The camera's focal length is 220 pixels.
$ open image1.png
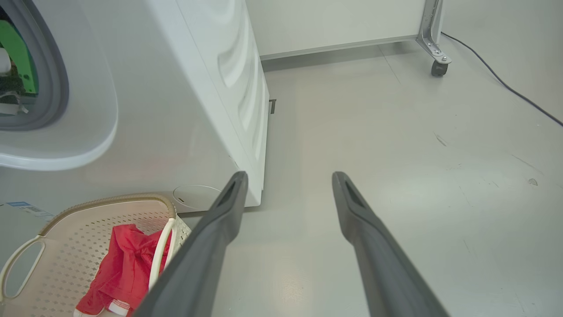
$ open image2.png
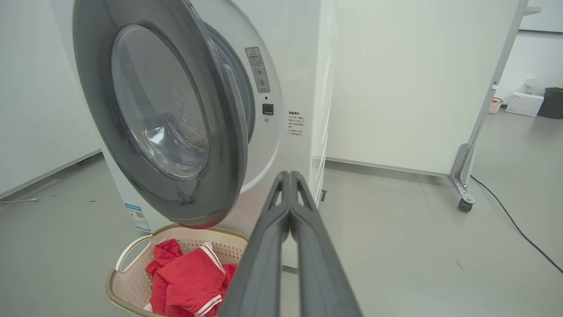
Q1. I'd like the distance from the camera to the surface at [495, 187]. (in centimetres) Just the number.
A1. 99.1

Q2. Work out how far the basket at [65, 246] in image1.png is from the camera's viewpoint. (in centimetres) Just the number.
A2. 39.9

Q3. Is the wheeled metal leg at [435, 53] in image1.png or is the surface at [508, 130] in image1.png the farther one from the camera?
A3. wheeled metal leg at [435, 53] in image1.png

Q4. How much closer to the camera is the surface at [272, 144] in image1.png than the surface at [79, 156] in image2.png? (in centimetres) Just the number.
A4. 44.7

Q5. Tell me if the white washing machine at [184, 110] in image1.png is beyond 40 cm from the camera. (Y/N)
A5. N

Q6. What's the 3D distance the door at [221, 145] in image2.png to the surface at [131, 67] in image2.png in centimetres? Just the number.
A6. 34.4

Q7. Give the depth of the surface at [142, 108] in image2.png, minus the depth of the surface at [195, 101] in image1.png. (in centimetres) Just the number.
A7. 23.8

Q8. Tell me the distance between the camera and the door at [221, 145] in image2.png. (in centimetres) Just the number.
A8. 29.0

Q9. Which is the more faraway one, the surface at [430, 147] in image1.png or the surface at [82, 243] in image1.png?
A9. surface at [430, 147] in image1.png

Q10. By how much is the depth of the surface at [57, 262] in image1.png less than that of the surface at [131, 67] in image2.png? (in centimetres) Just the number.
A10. 6.8

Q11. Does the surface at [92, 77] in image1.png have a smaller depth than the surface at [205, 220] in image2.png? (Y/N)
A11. Y

